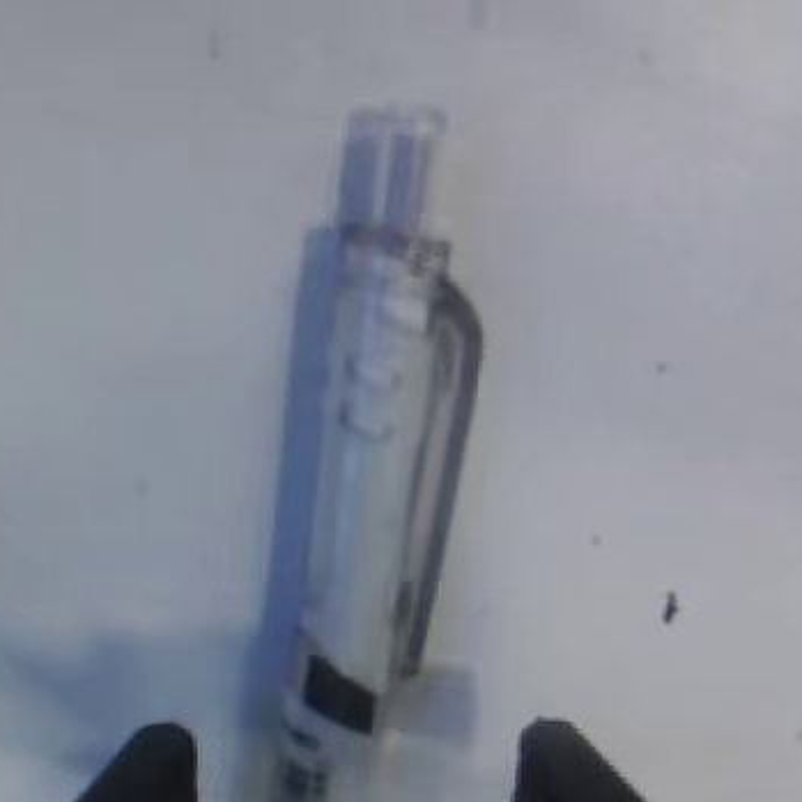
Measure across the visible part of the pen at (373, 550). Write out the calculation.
True size ≈ 1.4 cm
Endpoints: (312, 543), (442, 558)
Apparent size = √((442 - 312)² + (558 - 543)²) = 131 px
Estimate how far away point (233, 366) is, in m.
0.11
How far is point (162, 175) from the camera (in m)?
0.11
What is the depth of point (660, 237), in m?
0.11
